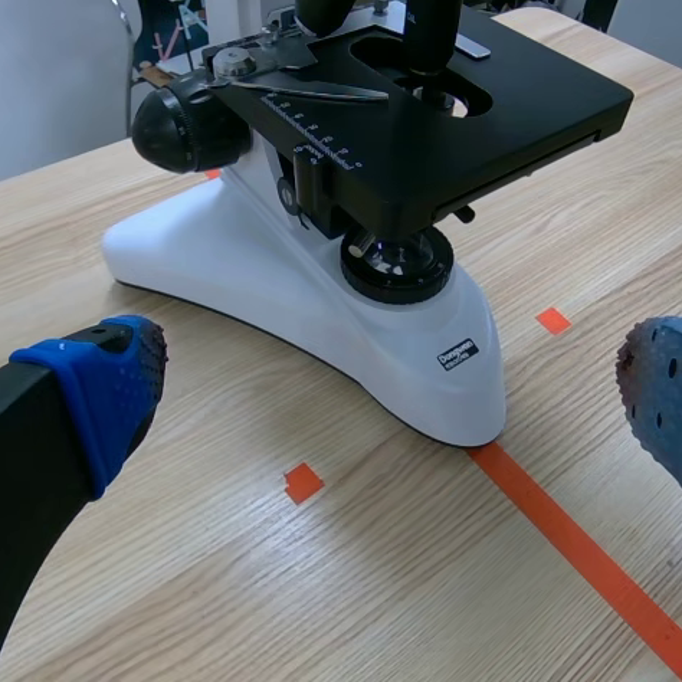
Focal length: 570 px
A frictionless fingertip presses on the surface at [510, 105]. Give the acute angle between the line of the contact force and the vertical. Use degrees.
2

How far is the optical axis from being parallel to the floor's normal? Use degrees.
39

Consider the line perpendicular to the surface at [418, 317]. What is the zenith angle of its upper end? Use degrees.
31

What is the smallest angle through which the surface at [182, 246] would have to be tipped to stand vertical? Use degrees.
63

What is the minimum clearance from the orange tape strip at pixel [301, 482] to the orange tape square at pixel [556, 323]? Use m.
0.199

